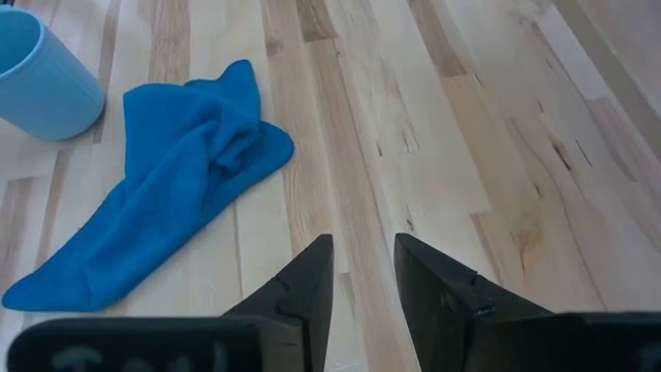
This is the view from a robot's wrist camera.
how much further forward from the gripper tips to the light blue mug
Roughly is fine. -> 207 millimetres
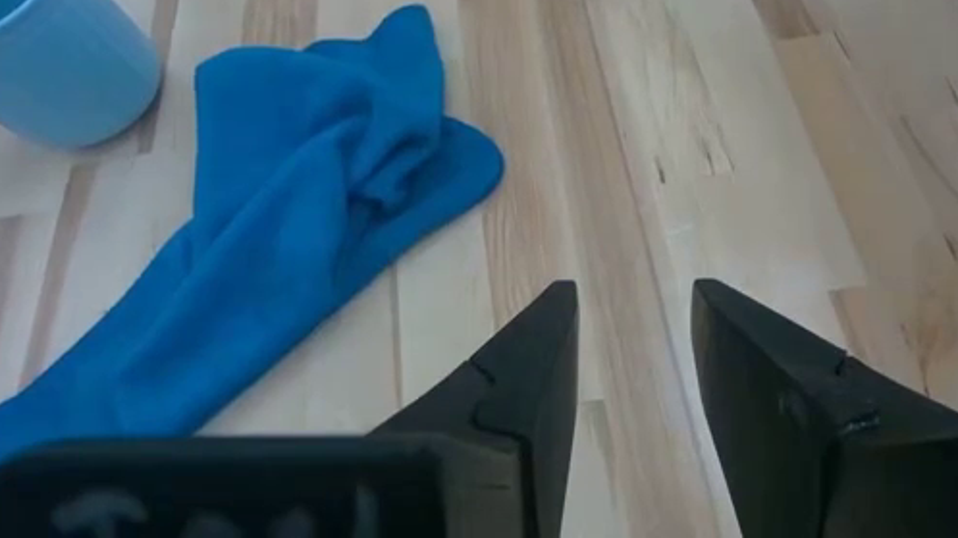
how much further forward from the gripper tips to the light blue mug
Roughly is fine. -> 203 millimetres
